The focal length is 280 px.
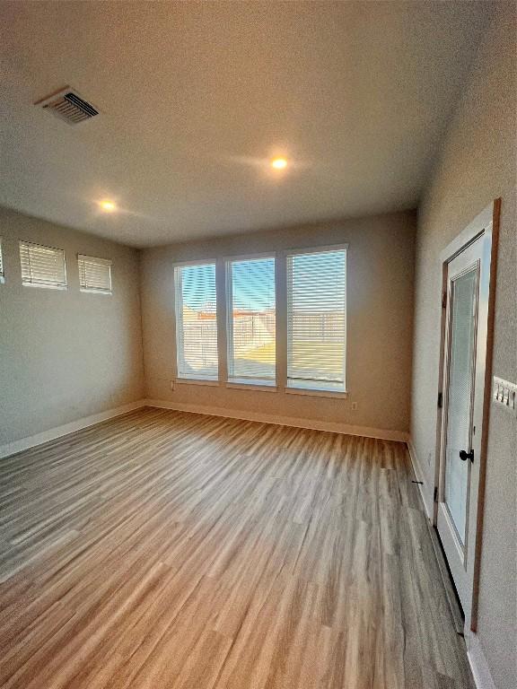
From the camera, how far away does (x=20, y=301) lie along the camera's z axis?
3.49m

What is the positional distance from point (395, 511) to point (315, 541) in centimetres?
77

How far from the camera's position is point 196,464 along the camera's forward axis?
122 inches

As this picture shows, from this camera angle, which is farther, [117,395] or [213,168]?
[117,395]

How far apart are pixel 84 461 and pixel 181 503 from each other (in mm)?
1531

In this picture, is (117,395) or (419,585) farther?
(117,395)

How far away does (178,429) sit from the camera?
4.17m

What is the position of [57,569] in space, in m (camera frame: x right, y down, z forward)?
(-1.27, 1.42, 1.77)

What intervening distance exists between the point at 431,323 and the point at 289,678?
246 centimetres

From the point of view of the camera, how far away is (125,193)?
2986 millimetres

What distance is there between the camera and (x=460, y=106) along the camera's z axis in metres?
1.68

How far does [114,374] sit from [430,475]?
4.64 m

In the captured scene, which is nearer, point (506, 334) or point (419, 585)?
point (506, 334)

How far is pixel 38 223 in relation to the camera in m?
3.66

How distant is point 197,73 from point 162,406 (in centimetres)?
482

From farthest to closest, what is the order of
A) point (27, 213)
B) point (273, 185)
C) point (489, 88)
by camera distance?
point (27, 213)
point (273, 185)
point (489, 88)

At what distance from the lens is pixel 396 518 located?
219 cm

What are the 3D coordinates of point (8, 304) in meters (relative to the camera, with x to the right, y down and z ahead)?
(-3.03, -0.48, 3.38)

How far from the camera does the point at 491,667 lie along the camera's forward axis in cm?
108

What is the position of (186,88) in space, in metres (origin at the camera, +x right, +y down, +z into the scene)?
(-0.42, -1.50, 1.64)

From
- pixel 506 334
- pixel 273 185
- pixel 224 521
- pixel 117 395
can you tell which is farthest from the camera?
pixel 117 395

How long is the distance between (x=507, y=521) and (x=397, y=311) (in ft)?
9.54

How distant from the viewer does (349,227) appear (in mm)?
3750
